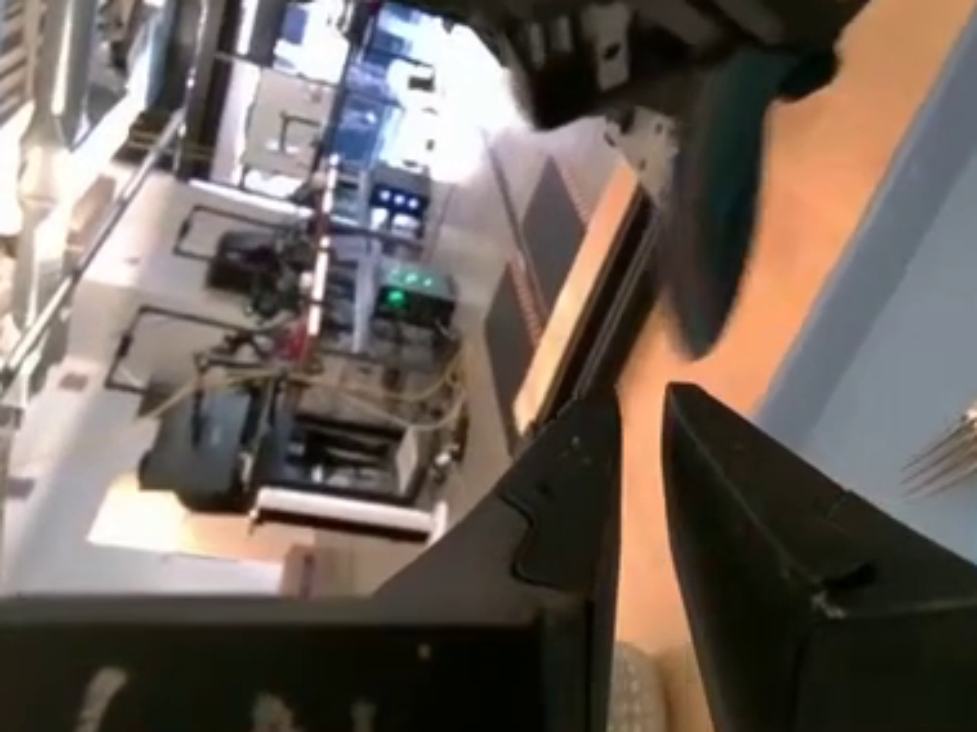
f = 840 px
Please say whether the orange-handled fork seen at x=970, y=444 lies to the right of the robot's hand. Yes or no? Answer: yes
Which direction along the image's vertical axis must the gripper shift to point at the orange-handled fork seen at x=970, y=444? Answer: down
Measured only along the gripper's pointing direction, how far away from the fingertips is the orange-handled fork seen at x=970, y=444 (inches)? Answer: 6.8
